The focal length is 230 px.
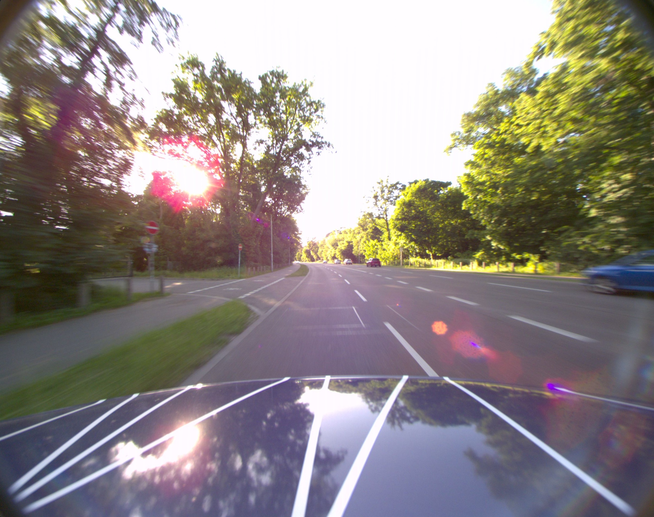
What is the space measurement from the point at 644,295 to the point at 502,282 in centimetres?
594

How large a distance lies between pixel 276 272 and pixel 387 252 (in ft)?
109

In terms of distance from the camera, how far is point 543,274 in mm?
16771

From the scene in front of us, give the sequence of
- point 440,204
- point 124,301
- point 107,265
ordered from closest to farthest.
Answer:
point 107,265, point 124,301, point 440,204

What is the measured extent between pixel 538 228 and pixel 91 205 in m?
29.4

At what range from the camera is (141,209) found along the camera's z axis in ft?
37.7

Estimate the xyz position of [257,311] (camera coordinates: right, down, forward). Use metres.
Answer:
(-2.39, 1.69, 7.76)

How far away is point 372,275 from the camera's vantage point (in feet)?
68.5

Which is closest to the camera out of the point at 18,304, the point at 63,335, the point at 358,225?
the point at 63,335

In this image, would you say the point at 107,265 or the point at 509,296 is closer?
the point at 107,265

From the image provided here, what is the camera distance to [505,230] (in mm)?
21364

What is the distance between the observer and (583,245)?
47.6ft

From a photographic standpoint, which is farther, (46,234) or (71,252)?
(71,252)

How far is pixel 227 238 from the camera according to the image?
27.4 m

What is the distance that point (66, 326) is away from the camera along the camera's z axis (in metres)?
5.99

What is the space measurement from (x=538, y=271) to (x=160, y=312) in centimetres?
2483

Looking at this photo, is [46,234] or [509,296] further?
[509,296]

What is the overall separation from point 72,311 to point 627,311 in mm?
16126

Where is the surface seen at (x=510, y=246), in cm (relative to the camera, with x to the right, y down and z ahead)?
(1682, -131, 2125)

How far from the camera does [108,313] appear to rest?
7.26 meters

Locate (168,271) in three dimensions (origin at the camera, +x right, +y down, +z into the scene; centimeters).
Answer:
(-1796, 116, 2583)

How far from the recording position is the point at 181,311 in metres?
7.62

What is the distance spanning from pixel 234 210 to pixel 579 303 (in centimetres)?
2853
